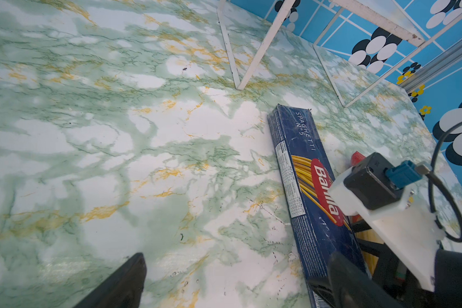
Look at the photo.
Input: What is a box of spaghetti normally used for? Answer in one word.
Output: cooking
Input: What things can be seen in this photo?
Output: pasta box, marbled surface, white metal rack, patterned backdrop, gripper parts
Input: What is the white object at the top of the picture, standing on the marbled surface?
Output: a white wire rack or stand
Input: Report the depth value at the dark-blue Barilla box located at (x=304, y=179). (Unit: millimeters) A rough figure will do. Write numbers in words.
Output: two hundred forty-five millimetres
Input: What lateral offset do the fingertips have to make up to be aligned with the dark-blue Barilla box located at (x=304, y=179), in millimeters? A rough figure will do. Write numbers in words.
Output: right ninety-one millimetres
